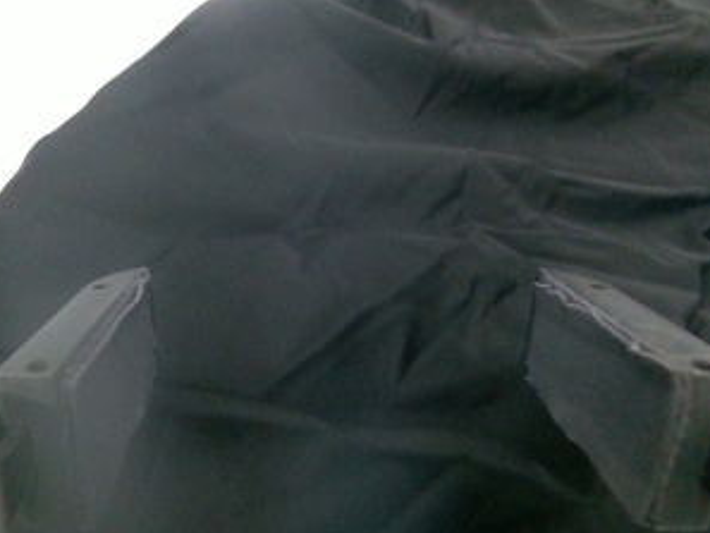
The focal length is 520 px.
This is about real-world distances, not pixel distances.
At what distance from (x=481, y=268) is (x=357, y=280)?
1.47 inches

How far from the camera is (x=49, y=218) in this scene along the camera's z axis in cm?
16.5

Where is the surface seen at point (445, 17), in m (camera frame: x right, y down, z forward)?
(0.034, -0.095, 0.202)

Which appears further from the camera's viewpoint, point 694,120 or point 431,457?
point 694,120

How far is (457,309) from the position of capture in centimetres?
15.6

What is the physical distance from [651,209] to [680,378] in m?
0.123

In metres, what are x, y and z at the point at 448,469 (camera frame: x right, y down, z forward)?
(0.022, 0.048, 0.127)

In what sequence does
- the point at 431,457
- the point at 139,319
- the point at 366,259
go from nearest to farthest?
the point at 139,319
the point at 431,457
the point at 366,259

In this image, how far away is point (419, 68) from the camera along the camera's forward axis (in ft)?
0.634

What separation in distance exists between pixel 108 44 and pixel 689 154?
0.222 meters

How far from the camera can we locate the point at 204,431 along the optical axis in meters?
0.130

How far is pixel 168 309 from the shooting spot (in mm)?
155

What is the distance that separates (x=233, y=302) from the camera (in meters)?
0.155

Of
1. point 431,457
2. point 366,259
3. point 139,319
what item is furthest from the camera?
point 366,259

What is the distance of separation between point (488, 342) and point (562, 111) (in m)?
0.096

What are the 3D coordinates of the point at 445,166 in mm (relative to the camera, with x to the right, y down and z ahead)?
(29, -33, 175)

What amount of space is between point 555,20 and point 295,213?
131mm

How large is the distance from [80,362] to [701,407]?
8.0 cm

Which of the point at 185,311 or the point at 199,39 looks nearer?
the point at 185,311

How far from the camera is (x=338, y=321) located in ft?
0.478

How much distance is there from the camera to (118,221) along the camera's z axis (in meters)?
0.167

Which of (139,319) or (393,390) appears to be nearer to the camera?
(139,319)

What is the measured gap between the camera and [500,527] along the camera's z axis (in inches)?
4.58
